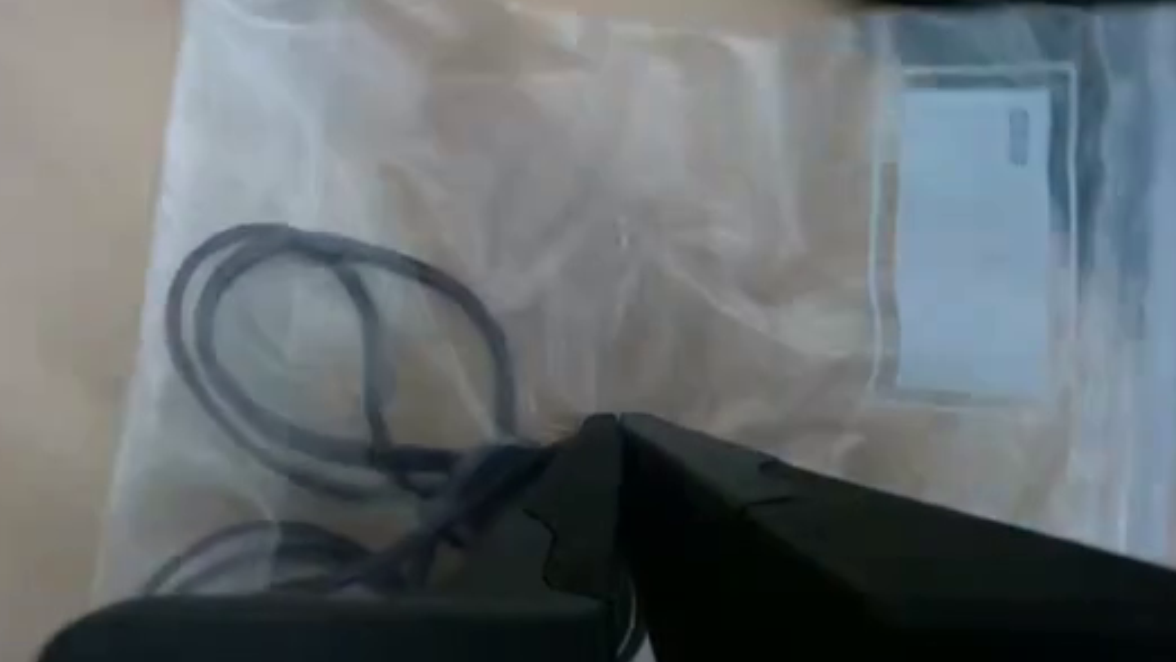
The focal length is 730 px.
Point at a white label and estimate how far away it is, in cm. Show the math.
Position in the image: (974, 197)
Edges: (972, 88), (972, 395)
Size in the image = 395 - 88 = 307 px
Real size ≈ 5.1 cm
Distance = focal length * real size / size in the image = 730 * 5.1 / 307 = 12.1 cm
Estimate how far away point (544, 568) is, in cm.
6.3
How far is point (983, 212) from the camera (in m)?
0.12
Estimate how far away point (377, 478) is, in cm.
10.4
